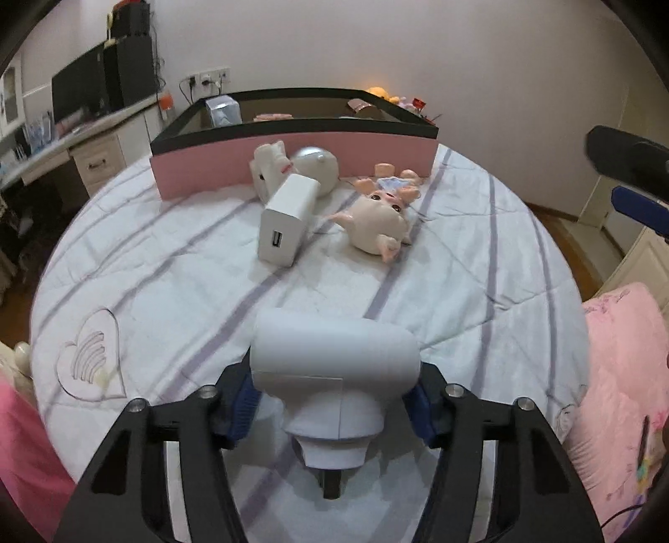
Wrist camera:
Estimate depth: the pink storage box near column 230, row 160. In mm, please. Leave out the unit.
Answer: 197
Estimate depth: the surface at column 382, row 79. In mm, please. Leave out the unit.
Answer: 1063
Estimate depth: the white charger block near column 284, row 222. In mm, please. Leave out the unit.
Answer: 136
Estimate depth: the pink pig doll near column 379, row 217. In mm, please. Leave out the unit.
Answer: 154
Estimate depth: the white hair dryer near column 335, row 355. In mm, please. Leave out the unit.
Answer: 74
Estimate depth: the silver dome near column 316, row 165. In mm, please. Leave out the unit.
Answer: 180
